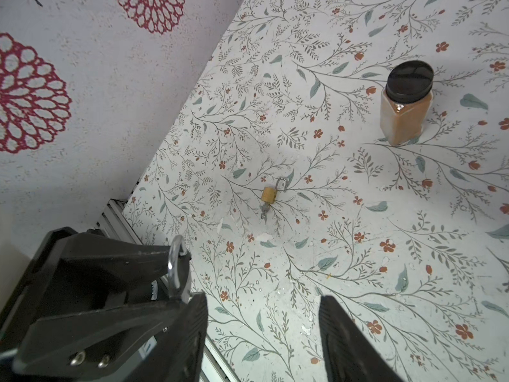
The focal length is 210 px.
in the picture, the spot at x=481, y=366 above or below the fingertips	below
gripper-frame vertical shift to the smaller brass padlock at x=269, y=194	9.5 centimeters down
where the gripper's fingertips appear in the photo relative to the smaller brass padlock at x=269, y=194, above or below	below
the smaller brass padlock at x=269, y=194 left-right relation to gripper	right
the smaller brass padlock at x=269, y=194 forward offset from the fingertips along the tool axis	26.8 centimeters
